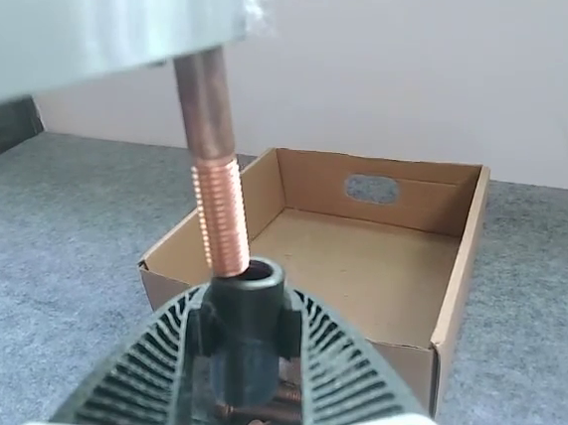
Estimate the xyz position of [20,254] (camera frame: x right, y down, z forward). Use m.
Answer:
(-0.261, 0.042, 0.456)

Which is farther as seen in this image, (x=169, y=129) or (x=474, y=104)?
(x=169, y=129)

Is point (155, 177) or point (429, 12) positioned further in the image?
point (155, 177)

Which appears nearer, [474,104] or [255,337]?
[255,337]

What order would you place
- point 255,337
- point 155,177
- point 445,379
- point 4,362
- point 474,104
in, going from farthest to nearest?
point 155,177, point 474,104, point 4,362, point 445,379, point 255,337

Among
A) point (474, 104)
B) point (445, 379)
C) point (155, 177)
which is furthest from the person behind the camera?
point (155, 177)

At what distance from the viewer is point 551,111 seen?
0.382 m

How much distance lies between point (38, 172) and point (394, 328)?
54.6 centimetres

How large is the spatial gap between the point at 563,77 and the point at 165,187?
1.388 feet

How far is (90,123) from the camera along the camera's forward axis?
0.672 meters

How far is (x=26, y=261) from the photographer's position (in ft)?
1.456

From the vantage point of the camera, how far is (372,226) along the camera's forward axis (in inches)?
15.98

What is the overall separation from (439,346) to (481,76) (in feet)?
0.946

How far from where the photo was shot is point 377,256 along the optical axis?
0.368 m

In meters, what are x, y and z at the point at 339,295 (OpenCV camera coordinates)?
(0.042, 0.063, 0.338)

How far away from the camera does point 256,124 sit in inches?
20.93

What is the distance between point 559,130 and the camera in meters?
0.387

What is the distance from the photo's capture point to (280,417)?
24.6cm

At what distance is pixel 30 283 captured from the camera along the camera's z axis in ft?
1.358

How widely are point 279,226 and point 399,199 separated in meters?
0.116

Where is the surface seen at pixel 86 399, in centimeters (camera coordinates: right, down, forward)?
(-3.5, 3.3, 8.0)

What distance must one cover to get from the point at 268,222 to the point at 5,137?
47.4cm

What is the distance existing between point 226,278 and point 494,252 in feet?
0.980
